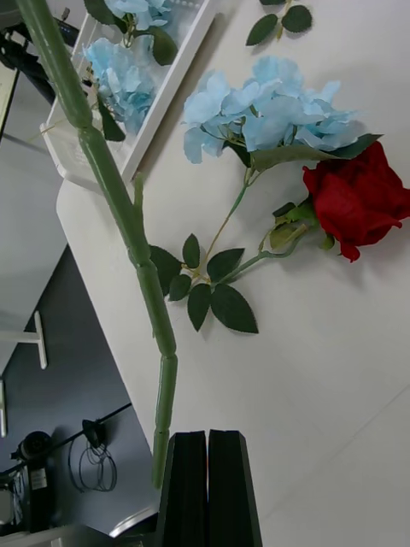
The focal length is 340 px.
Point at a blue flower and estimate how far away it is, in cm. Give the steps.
Location: (130, 91)
Opposite edges: (101, 96), (142, 70)
Apparent span = sqrt((142 - 101)**2 + (96 - 70)**2) = 49 px
Physical span ~ 8.0 cm
Depth = focal length * physical span / apparent span = 340 * 8.0 / 49 = 55.5 cm
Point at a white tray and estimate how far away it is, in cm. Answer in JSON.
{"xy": [63, 143], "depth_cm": 65.6}
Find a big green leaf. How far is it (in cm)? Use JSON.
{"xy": [231, 308], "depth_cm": 37.7}
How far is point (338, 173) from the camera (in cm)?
25.6
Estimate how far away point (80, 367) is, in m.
2.256
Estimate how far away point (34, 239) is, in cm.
252.8
